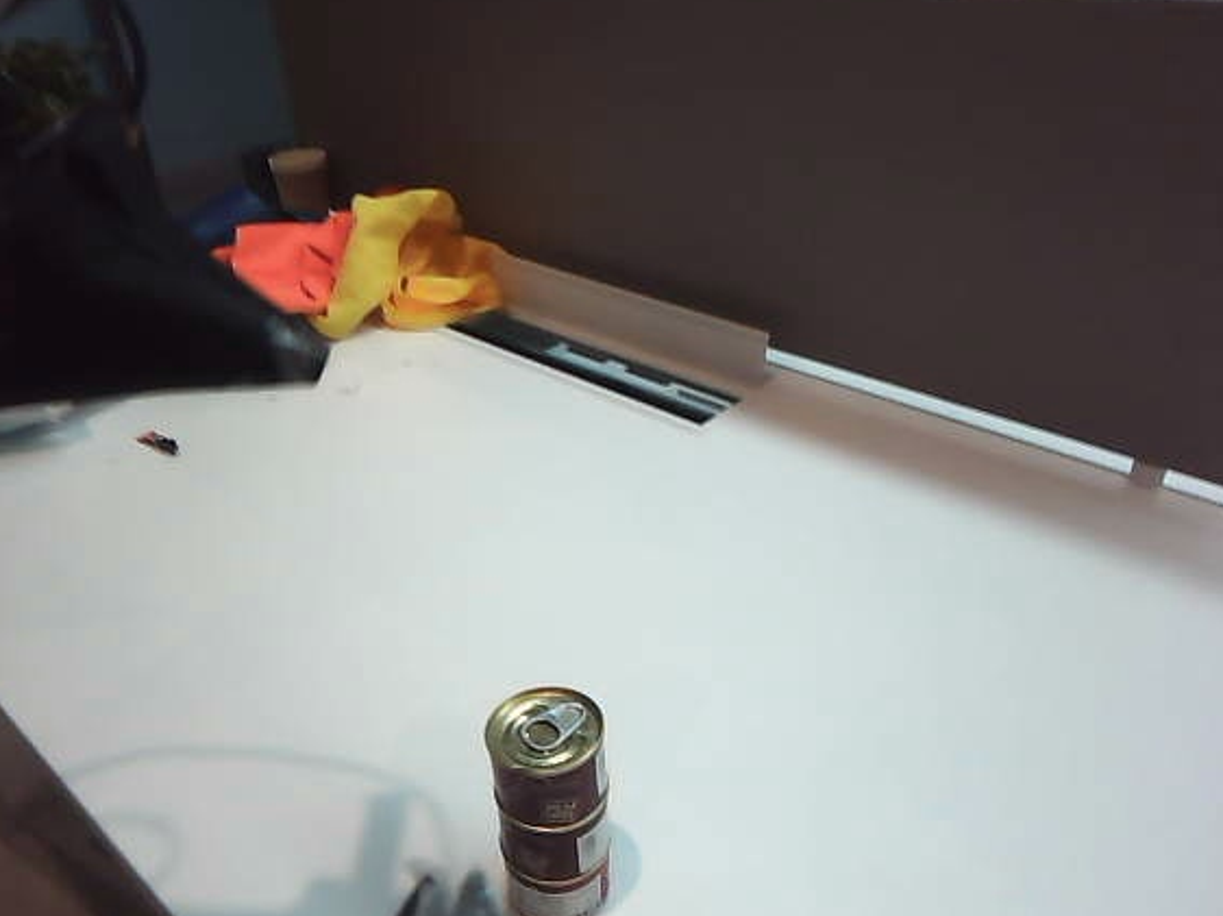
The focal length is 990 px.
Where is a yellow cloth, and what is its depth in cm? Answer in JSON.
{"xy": [414, 268], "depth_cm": 111.5}
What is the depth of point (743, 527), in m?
0.747
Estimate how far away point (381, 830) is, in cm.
53.4
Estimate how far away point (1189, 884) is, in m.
0.482
